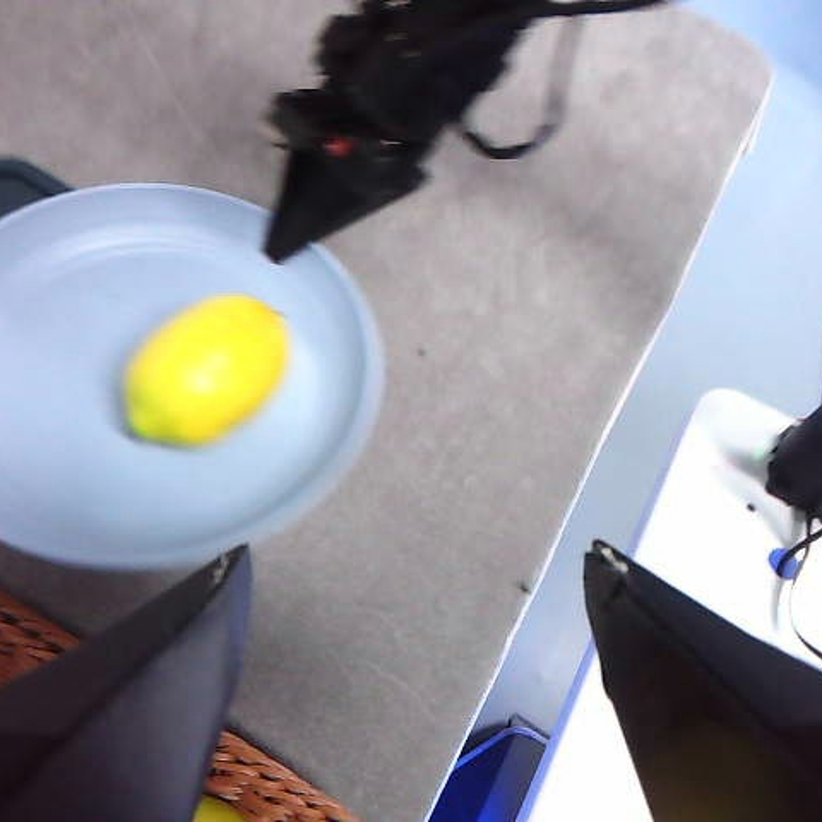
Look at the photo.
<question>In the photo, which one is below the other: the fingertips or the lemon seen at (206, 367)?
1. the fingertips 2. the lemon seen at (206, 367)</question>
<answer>1</answer>
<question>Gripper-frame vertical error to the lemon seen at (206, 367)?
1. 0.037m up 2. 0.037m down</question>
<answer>2</answer>
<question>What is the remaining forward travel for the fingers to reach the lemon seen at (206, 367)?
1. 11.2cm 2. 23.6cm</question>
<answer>2</answer>
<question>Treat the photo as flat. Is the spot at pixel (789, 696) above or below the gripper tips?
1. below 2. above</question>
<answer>1</answer>
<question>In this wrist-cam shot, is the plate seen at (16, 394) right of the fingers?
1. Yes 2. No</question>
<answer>2</answer>
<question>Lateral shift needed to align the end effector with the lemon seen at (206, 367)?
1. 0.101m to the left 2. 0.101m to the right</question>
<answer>1</answer>
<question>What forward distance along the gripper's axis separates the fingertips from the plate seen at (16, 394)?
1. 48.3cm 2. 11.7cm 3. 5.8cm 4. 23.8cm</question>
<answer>4</answer>
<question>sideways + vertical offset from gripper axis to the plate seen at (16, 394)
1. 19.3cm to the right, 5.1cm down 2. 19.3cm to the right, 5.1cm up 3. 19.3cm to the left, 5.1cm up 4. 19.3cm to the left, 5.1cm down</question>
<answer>4</answer>
